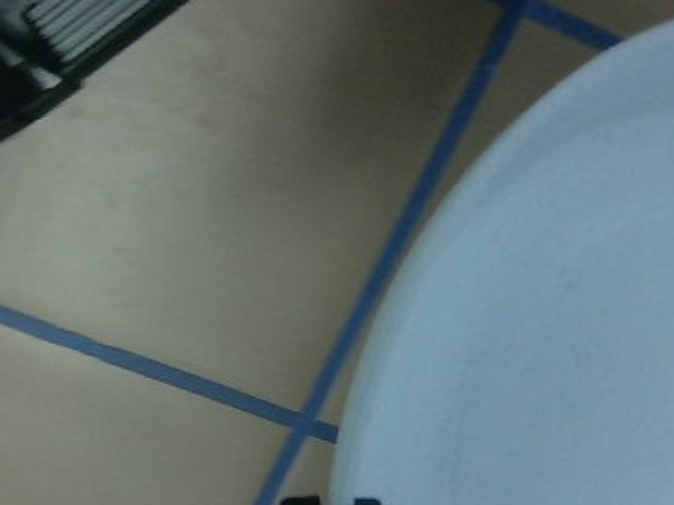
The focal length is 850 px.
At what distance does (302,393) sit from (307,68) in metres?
0.172

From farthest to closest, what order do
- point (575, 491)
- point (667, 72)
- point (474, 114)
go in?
point (474, 114) → point (575, 491) → point (667, 72)

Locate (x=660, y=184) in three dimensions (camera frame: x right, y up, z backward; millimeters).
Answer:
(75, 16, -206)

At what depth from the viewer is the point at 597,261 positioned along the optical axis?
0.202 meters

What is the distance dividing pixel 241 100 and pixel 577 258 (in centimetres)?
24.9

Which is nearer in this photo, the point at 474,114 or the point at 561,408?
the point at 561,408

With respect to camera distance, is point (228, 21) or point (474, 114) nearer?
point (228, 21)

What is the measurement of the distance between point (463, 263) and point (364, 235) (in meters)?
0.256

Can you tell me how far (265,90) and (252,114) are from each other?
1.3cm

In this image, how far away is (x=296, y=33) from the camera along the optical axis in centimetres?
40.8

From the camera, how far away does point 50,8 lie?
35.5cm

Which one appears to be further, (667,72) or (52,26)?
(52,26)

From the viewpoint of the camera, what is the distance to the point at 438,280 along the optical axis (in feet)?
0.587

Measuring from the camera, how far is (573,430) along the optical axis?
205mm

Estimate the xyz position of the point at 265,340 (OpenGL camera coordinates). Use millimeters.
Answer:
(-38, -47, -449)

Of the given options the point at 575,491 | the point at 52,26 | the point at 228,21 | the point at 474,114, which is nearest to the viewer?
the point at 575,491

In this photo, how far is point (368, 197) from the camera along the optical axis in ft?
1.426

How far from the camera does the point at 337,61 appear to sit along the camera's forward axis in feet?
1.358

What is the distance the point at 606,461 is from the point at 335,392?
0.262 meters

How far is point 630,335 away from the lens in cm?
21.0

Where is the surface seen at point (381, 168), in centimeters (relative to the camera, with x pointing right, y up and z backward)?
(2.2, 4.3, -43.1)

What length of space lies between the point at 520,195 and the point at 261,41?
0.813 feet

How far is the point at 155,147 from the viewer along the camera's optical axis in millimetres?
414
